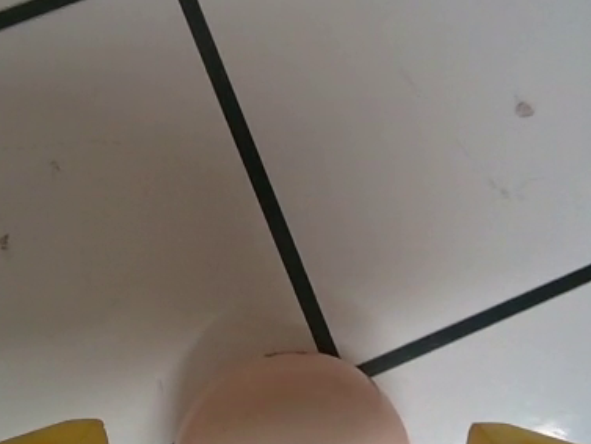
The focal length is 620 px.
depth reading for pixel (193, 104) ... 13.4 cm
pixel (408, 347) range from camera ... 14.2 cm
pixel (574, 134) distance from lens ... 14.5 cm
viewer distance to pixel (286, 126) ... 13.7 cm
